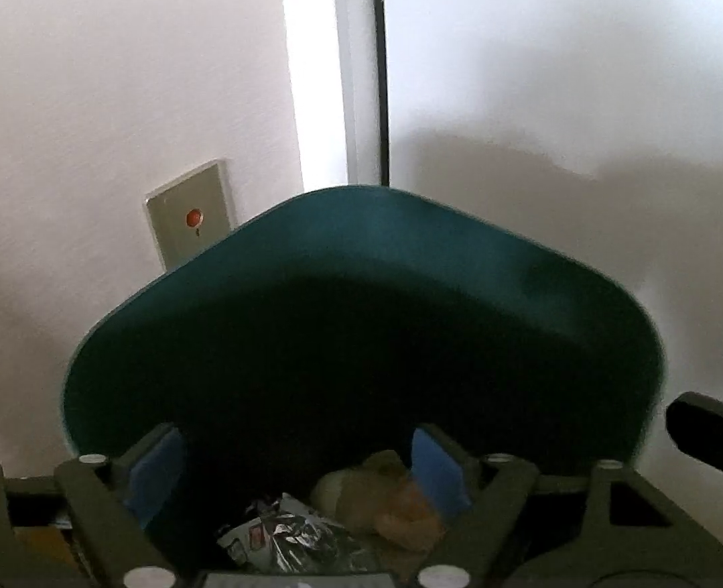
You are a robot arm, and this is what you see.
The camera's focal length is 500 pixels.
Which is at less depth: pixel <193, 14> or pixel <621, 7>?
pixel <621, 7>
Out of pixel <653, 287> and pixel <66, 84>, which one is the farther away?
pixel <653, 287>
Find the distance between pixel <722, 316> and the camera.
36.0 centimetres
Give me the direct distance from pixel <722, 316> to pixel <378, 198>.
33.0 centimetres
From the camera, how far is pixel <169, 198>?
43.4 centimetres
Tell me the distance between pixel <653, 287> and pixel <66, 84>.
51.7 centimetres
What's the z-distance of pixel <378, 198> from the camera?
26.7 centimetres
